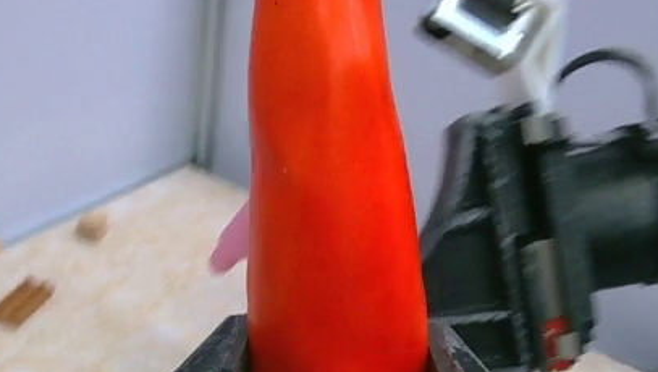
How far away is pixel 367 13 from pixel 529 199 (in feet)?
0.549

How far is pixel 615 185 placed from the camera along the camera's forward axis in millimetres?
260

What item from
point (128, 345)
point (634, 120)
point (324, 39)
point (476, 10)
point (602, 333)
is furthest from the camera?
point (602, 333)

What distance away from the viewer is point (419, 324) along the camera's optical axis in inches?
4.57

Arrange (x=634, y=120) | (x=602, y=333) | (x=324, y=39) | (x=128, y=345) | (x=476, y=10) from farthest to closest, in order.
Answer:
1. (x=602, y=333)
2. (x=634, y=120)
3. (x=128, y=345)
4. (x=476, y=10)
5. (x=324, y=39)

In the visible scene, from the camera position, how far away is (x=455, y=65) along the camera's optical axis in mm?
831

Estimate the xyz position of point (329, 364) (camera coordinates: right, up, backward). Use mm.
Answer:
(0, -28, -109)

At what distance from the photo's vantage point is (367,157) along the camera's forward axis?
11.0cm

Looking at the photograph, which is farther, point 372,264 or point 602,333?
point 602,333

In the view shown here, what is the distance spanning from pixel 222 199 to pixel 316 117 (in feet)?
2.817

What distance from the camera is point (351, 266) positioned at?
10.9 centimetres

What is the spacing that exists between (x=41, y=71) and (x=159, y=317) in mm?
298

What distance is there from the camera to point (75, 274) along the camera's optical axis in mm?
755

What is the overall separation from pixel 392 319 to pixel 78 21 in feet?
2.519

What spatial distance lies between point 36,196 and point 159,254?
16.3 cm

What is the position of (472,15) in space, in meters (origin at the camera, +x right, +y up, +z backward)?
(0.055, 0.064, -0.272)

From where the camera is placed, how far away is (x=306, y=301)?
4.31 inches

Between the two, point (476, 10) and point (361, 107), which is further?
point (476, 10)

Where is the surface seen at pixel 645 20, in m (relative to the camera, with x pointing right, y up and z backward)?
(0.319, 0.166, -0.713)

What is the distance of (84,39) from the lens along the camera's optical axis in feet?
2.653

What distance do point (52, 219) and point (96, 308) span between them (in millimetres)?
189

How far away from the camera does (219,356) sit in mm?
117

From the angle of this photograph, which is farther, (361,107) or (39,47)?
(39,47)
